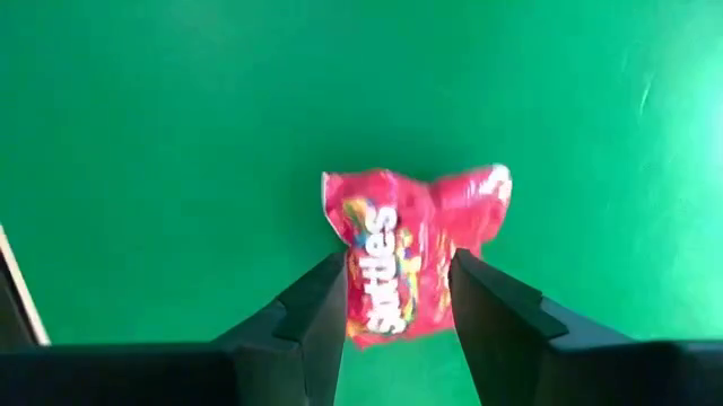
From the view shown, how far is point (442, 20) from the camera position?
0.136 meters

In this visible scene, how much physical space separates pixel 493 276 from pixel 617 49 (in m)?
0.124

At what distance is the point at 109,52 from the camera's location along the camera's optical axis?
0.124 metres

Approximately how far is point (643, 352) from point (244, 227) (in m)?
0.129

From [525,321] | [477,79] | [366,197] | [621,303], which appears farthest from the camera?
[621,303]

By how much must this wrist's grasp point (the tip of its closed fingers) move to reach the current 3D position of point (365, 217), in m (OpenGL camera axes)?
(-0.012, 0.014, -0.004)

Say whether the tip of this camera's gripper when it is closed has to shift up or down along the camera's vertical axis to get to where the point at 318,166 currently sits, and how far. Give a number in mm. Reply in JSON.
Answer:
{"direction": "up", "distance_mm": 32}

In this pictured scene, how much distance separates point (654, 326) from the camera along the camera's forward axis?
0.571 feet

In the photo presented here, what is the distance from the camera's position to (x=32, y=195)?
0.427 feet

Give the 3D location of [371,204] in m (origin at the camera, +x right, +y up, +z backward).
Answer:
(0.001, -0.001, -0.114)

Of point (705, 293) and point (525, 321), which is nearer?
point (525, 321)

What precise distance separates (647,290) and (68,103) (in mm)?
252

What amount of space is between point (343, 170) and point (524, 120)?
0.076 metres

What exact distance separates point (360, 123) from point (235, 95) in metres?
0.047

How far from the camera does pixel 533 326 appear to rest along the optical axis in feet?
0.203

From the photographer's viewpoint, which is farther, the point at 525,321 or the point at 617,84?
the point at 617,84

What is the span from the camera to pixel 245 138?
13.5cm

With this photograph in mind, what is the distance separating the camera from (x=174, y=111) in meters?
0.130

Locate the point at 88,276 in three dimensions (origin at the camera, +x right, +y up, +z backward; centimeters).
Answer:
(-10.7, -2.8, -13.8)

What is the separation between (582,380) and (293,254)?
0.370ft

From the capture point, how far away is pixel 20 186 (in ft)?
0.423

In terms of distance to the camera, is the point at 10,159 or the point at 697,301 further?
the point at 697,301

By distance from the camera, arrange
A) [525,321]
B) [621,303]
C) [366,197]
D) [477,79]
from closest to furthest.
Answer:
[525,321] → [366,197] → [477,79] → [621,303]

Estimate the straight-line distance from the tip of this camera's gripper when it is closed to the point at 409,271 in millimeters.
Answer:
7

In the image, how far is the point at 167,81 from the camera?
0.128 meters

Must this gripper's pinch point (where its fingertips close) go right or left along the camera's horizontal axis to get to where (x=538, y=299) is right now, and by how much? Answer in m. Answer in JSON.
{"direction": "right", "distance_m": 0.023}

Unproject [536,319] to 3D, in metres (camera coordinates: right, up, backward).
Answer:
(0.029, -0.021, -0.064)
